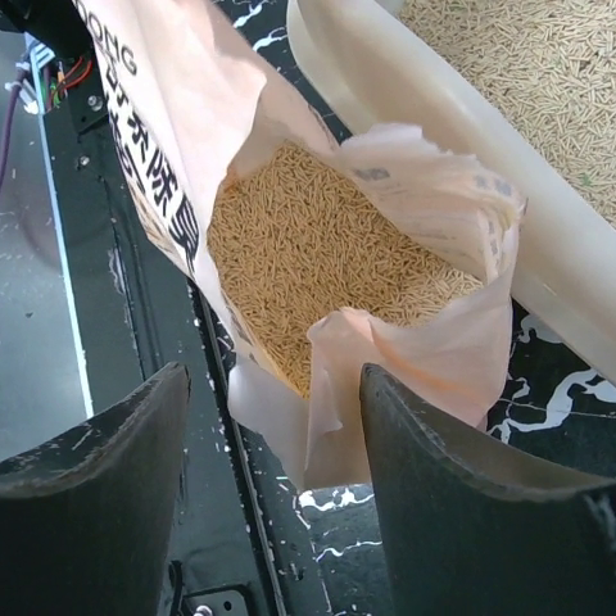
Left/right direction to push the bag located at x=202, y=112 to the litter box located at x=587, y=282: right.
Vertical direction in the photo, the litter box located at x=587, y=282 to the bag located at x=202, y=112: up.
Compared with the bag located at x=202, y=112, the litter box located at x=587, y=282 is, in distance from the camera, farther.
